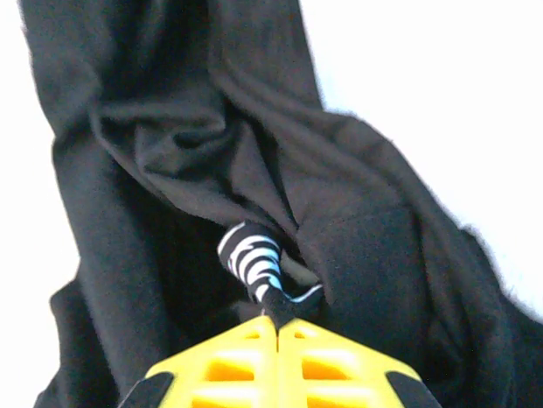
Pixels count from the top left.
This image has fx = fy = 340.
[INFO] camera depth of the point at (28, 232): 28 centimeters
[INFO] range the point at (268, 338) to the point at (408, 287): 13 centimeters
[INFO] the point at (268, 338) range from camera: 8 centimeters
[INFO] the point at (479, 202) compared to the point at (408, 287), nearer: the point at (408, 287)
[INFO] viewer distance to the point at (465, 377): 18 centimeters
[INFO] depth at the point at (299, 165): 21 centimeters
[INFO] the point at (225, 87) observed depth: 23 centimeters
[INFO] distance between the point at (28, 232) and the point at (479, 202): 38 centimeters
